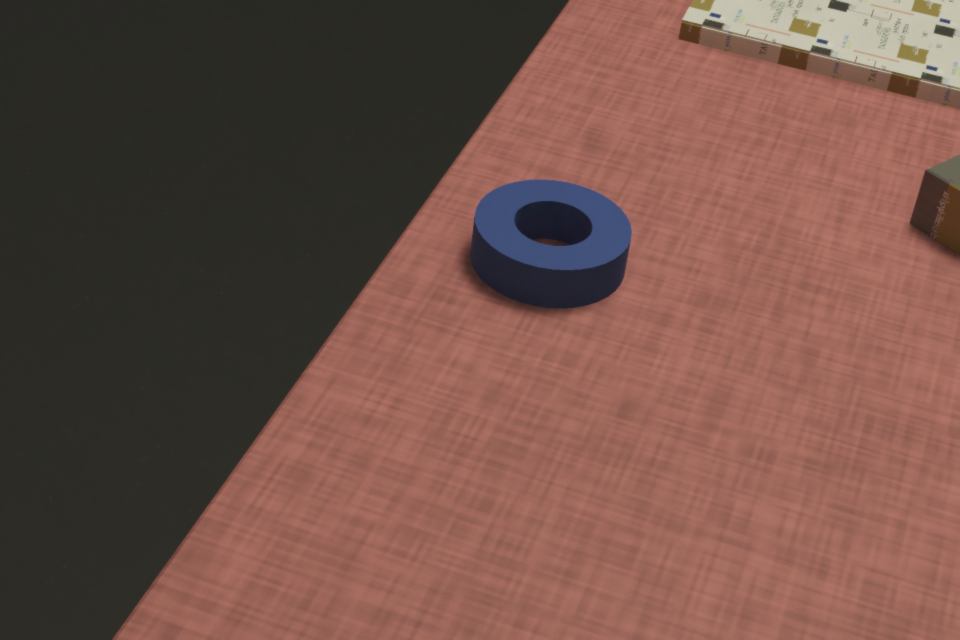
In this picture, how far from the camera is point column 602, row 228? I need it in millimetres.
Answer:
717
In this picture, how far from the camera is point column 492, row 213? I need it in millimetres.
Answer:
718
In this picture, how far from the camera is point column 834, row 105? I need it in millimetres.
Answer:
855
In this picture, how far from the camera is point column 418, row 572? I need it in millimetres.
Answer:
581
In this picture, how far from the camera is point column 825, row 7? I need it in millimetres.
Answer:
913
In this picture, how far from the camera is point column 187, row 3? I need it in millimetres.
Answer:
2340
